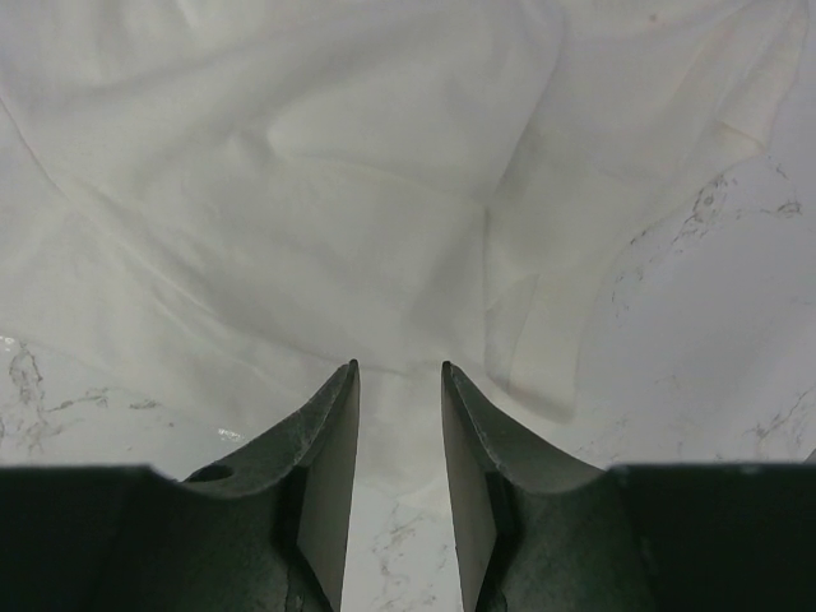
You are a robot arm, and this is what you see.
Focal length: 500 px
The along-axis distance from the fingertips to the white cloth near (250, 188) works out to 0.07 metres.
The left-right offset of the white cloth near (250, 188) with respect to the end effector is 0.06 metres left.
